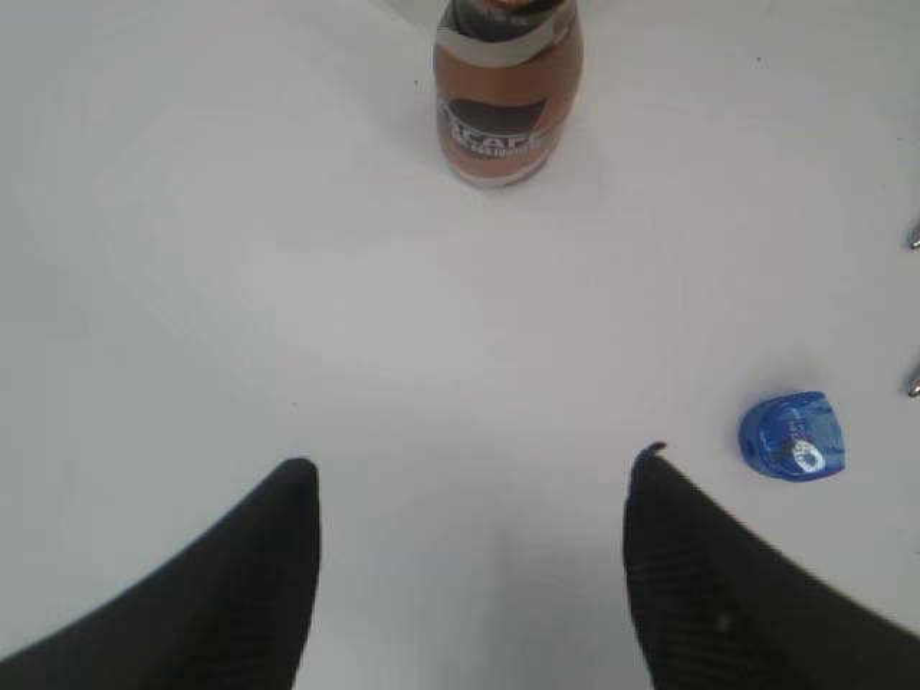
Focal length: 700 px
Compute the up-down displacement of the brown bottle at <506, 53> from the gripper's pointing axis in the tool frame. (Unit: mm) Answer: 71 mm up.
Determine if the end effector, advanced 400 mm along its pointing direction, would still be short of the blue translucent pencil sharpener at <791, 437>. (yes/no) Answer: No.
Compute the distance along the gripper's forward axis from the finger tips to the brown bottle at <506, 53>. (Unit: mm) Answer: 146 mm.
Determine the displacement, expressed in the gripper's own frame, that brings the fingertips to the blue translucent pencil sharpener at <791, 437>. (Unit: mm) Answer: 138 mm right, then 83 mm down, then 167 mm forward.
